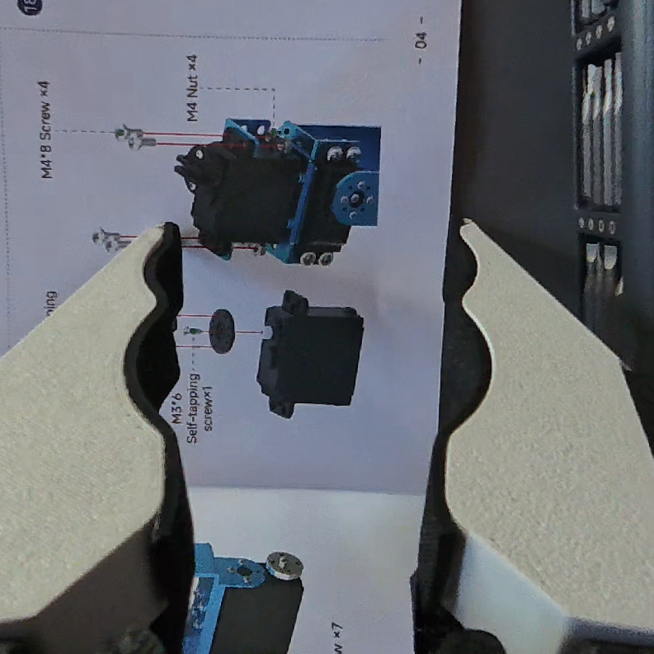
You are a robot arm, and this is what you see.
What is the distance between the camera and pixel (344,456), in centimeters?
16 cm from the camera.
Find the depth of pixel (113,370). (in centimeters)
9 cm from the camera.
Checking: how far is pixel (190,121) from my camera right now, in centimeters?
15 cm or so.
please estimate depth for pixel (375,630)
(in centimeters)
Looks like 15 cm.
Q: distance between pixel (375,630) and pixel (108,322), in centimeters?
~10 cm
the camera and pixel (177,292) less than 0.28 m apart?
yes
